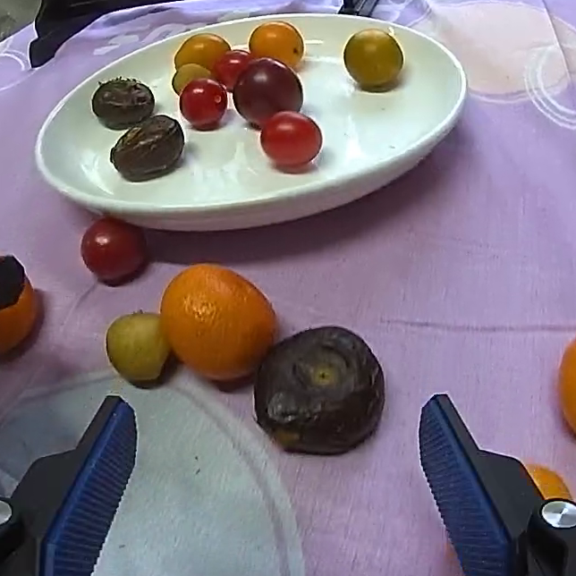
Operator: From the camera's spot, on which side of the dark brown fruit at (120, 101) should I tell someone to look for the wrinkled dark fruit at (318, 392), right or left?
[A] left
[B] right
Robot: [B] right
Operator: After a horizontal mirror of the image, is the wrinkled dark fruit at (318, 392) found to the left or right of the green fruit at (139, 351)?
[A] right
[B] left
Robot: [B] left
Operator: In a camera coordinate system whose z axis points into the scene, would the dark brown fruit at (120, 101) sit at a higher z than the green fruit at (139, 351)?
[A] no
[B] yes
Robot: [B] yes
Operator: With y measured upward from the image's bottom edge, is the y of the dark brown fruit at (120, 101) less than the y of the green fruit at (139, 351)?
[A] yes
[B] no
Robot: [B] no
